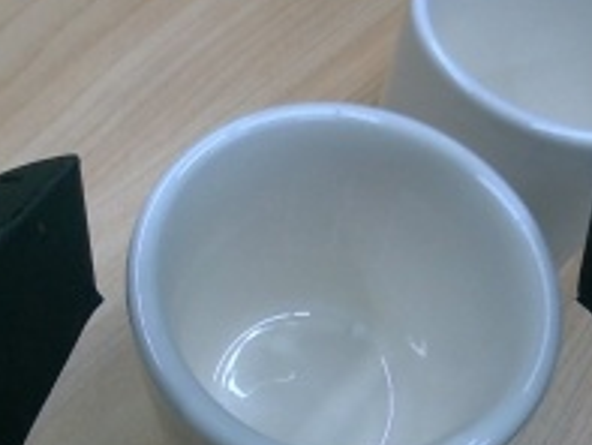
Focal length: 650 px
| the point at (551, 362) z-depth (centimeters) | 9.2 |
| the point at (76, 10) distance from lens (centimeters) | 21.9 |
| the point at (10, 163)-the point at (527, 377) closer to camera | point at (527, 377) |
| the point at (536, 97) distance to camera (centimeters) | 16.4 |
